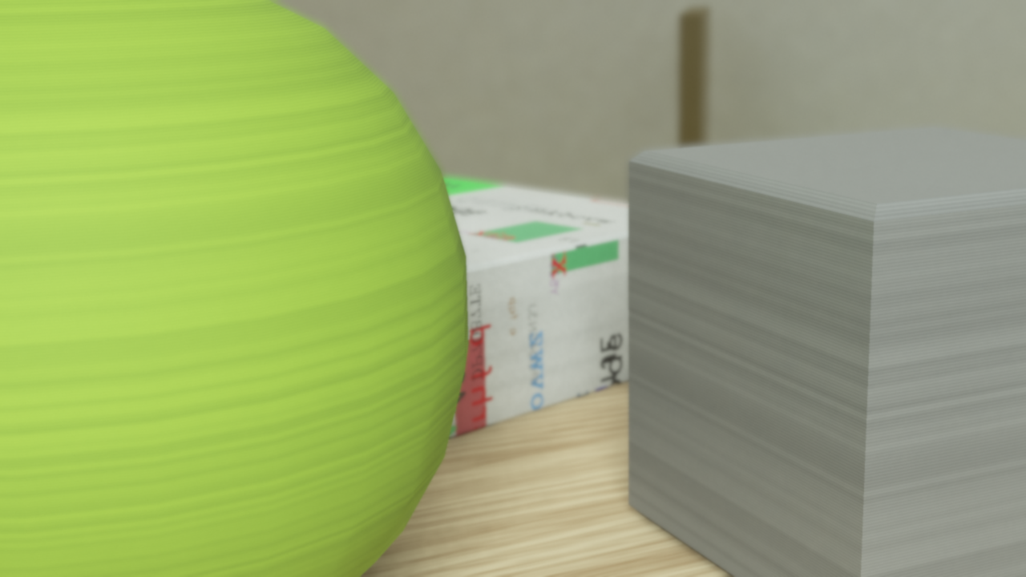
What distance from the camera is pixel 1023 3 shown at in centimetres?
359.7

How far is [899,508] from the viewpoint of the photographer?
0.150m

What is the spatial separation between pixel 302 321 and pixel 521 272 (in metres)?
0.108

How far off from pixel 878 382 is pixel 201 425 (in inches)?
2.63

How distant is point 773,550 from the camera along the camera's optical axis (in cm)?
16.4

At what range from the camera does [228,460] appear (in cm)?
12.3

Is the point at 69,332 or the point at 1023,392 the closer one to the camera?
the point at 69,332

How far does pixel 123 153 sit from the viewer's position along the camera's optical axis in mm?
120

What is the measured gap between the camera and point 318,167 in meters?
0.130

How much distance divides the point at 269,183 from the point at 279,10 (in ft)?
0.089

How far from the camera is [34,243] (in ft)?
0.382

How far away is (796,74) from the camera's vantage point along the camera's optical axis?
3801mm

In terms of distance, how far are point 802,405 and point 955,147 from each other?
0.046 metres

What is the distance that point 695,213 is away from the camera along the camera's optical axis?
171mm

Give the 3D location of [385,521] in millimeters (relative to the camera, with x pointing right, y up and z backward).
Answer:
(-12, -23, -143)

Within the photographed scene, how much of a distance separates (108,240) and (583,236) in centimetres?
13.5

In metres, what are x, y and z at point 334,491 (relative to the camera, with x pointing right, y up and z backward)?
(-0.016, -0.018, -0.132)

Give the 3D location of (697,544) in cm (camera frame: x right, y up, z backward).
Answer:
(2.3, -3.1, -18.0)

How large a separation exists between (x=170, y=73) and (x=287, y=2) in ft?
13.736

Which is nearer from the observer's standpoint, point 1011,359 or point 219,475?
point 219,475
